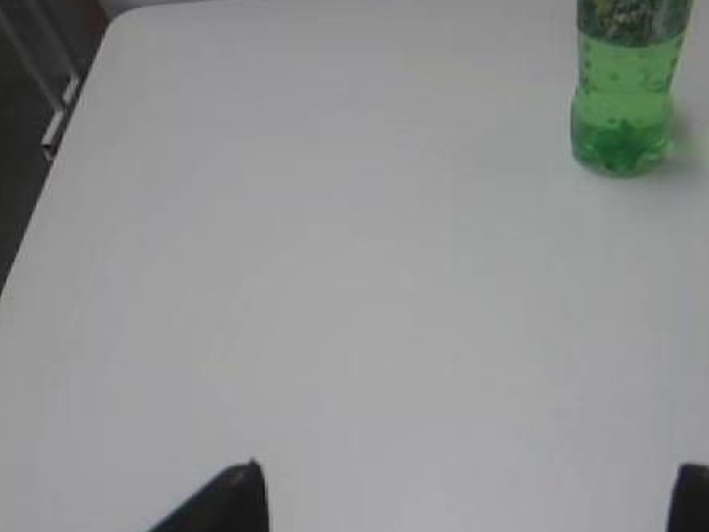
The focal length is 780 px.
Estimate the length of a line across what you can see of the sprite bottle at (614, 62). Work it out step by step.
Physical size ≈ 4.9 cm
Edge pixels: (579, 61), (675, 66)
Size in the image = √((675 − 579)² + (66 − 61)²) = 96 px
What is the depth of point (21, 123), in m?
1.60
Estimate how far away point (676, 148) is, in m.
0.48
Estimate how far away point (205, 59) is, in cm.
55.7
